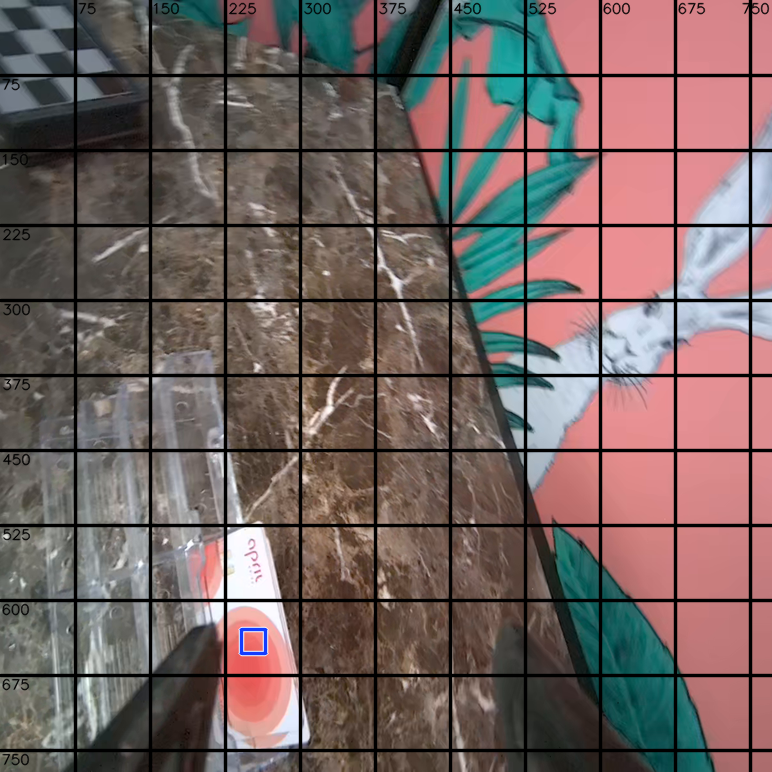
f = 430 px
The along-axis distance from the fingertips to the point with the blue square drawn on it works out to 7.7 cm.
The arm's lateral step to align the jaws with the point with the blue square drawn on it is 4.7 cm left.
